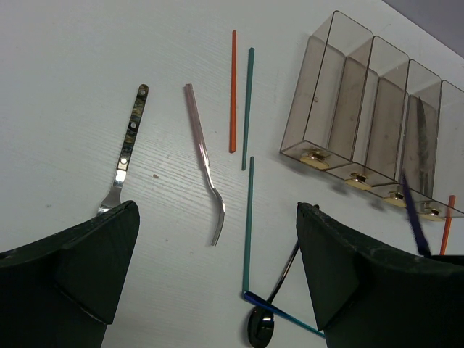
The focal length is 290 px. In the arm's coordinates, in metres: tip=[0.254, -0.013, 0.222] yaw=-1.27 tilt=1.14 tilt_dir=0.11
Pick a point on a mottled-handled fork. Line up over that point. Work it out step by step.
Mottled-handled fork: pixel (123, 166)
Where the gripper would land: (157, 225)
Error right in the image ≈ -0.044 m
Error up in the image ≈ 0.068 m
Image right, in the arm's axes = (cos(yaw), sin(yaw)) = (cos(-1.27), sin(-1.27)) = (0.296, -0.955)
Image up, in the arm's axes = (-sin(yaw), cos(yaw)) = (0.955, 0.296)
Move = error right * image right + error up * image up = -0.044 * (0.296, -0.955) + 0.068 * (0.955, 0.296) = (0.052, 0.062) m
Target = tip + move = (0.254, -0.013) + (0.052, 0.062) = (0.306, 0.049) m
Length of the move = sqrt(0.052^2 + 0.062^2) = 0.081 m
Lined up already (within 0.02 m)? 0.081 >= 0.02, so no
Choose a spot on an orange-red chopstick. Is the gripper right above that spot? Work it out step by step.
Orange-red chopstick: pixel (233, 138)
Where the gripper would land: (157, 225)
Error right in the image ≈ 0.095 m
Error up in the image ≈ 0.120 m
Image right, in the arm's axes = (cos(yaw), sin(yaw)) = (cos(-1.27), sin(-1.27)) = (0.296, -0.955)
Image up, in the arm's axes = (-sin(yaw), cos(yaw)) = (0.955, 0.296)
Move = error right * image right + error up * image up = 0.095 * (0.296, -0.955) + 0.120 * (0.955, 0.296) = (0.143, -0.055) m
Target = tip + move = (0.254, -0.013) + (0.143, -0.055) = (0.397, -0.068) m
Length of the move = sqrt(0.143^2 + (-0.055)^2) = 0.153 m
Lined up (within 0.02 m)? 0.153 >= 0.02, so no
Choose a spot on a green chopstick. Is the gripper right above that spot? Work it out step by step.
Green chopstick: pixel (251, 50)
Where the gripper would land: (157, 225)
Error right in the image ≈ 0.123 m
Error up in the image ≈ 0.261 m
Image right, in the arm's axes = (cos(yaw), sin(yaw)) = (cos(-1.27), sin(-1.27)) = (0.296, -0.955)
Image up, in the arm's axes = (-sin(yaw), cos(yaw)) = (0.955, 0.296)
Move = error right * image right + error up * image up = 0.123 * (0.296, -0.955) + 0.261 * (0.955, 0.296) = (0.286, -0.040) m
Target = tip + move = (0.254, -0.013) + (0.286, -0.040) = (0.540, -0.053) m
Length of the move = sqrt(0.286^2 + (-0.040)^2) = 0.289 m
Lined up (within 0.02 m)? 0.289 >= 0.02, so no
